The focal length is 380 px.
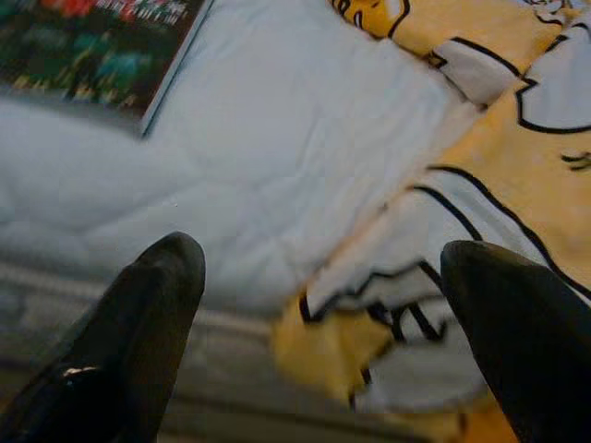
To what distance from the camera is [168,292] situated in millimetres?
74

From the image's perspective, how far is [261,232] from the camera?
264mm

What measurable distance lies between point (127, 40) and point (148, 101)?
0.068 m

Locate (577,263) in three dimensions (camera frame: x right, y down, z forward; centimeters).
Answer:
(19.4, 2.9, 25.5)

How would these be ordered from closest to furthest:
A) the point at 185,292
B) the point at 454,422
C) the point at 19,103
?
the point at 185,292
the point at 19,103
the point at 454,422

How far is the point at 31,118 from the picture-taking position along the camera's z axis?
243 mm

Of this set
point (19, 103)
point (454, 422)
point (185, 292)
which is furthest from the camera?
point (454, 422)

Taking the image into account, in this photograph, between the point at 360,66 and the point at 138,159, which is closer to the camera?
the point at 138,159

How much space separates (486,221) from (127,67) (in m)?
0.276

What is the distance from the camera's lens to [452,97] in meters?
0.359

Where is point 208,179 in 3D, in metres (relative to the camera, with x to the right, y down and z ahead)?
(-0.060, -0.028, 0.261)

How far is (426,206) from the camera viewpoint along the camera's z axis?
0.853ft

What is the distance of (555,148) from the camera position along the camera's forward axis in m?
0.282

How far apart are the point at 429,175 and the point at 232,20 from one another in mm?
245

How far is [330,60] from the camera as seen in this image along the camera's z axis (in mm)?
360

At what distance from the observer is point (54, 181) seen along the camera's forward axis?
0.240m

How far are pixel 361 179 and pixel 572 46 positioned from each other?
0.220 m

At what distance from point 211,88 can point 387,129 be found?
0.149 meters

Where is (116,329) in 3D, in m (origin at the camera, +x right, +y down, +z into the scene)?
(-0.028, 0.018, 0.060)

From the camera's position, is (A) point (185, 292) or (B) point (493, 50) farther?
(B) point (493, 50)

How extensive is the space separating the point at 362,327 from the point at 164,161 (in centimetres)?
17.7

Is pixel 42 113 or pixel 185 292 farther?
pixel 42 113

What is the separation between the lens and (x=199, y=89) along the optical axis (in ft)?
0.965
